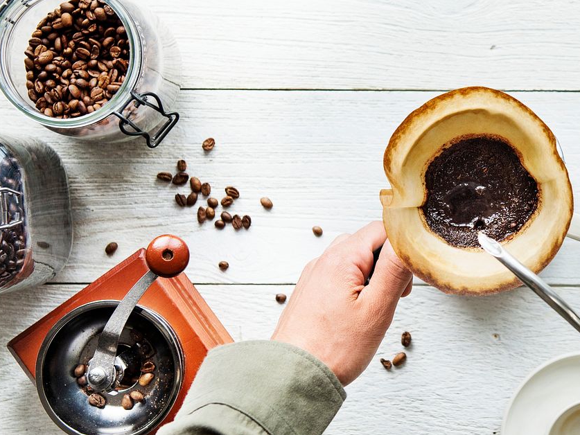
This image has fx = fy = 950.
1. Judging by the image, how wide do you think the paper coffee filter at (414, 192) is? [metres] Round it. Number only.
0.12
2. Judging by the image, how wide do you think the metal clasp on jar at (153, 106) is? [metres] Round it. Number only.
0.05
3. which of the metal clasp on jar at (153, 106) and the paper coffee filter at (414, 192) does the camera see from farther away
metal clasp on jar
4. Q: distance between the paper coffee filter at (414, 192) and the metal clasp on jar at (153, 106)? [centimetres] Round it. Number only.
21
